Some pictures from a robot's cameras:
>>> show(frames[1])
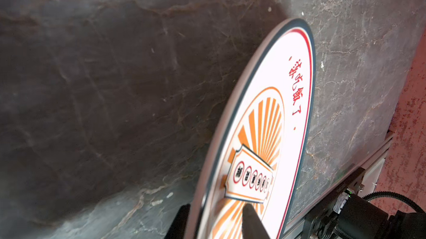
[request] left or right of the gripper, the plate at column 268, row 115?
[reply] right
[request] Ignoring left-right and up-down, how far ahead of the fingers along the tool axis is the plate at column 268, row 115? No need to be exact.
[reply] Around 61 mm to go.
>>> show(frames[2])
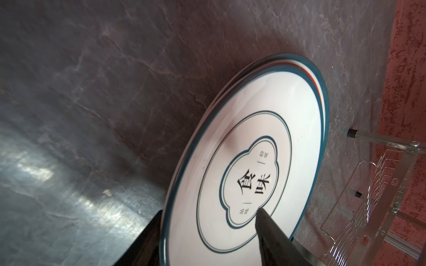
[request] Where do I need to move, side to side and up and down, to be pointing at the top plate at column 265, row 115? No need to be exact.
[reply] 46 mm right and 42 mm up to line up with the top plate at column 265, row 115.
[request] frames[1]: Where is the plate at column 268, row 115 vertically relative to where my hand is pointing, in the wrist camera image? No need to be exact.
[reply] About 15 mm up.
